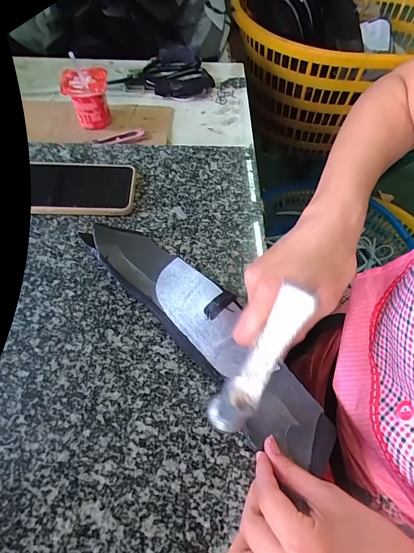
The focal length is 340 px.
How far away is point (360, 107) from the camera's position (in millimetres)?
322

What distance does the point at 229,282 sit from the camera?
14.63 inches

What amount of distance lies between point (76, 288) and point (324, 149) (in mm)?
753

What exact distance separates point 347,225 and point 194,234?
7.26 inches

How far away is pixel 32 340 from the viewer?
0.329 m

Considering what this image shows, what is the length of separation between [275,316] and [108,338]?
0.667 ft

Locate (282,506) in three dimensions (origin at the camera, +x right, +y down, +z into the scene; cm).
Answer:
(5.1, 15.4, 22.5)

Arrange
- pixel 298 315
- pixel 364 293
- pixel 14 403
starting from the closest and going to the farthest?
pixel 298 315 < pixel 14 403 < pixel 364 293

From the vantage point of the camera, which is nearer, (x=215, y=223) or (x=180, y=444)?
(x=180, y=444)

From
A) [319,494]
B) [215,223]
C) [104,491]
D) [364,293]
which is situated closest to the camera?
[319,494]

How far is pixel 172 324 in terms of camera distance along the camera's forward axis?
0.331 m

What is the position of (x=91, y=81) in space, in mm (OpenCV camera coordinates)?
(-162, -274, 472)

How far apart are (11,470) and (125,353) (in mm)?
127

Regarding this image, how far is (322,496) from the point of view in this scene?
241 millimetres

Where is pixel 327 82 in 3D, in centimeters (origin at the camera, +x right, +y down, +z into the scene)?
(24.7, -39.7, 68.9)

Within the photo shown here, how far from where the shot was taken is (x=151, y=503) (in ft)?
0.881

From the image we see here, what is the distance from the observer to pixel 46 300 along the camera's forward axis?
1.153 ft

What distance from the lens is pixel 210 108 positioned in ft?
1.815

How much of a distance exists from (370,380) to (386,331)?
0.052 m

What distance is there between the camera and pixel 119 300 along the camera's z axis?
0.356m

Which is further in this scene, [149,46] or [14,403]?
[149,46]

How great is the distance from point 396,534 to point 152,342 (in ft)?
0.776

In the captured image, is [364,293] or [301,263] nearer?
[301,263]
